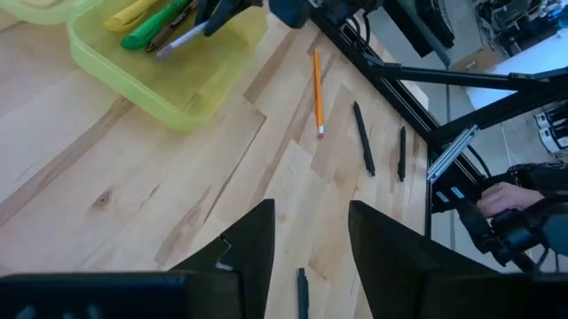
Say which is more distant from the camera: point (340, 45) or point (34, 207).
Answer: point (340, 45)
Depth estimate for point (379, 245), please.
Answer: 0.078 meters
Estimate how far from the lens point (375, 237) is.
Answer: 0.080 meters
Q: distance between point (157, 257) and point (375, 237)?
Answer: 0.221 meters
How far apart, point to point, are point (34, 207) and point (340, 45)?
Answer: 0.534 meters
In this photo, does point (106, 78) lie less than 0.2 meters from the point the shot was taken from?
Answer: no
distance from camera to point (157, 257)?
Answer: 0.244 meters
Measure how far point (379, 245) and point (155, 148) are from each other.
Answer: 0.252 meters
